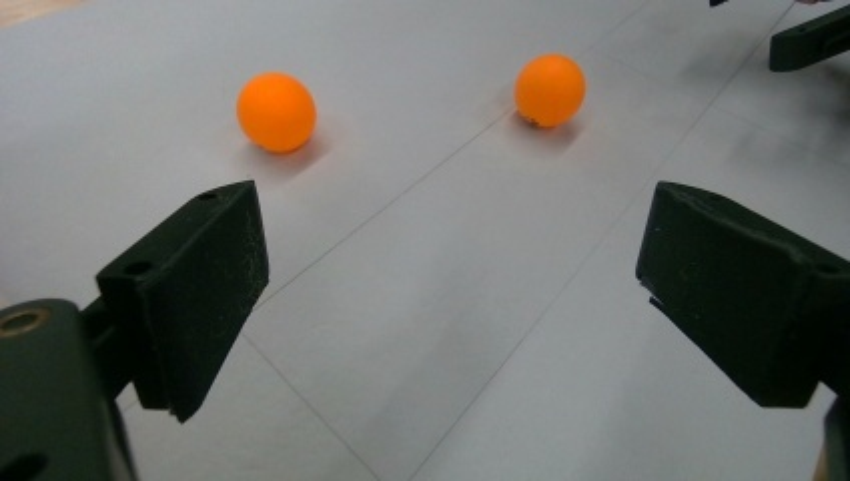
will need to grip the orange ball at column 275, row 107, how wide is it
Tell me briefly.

Just about 40 millimeters.

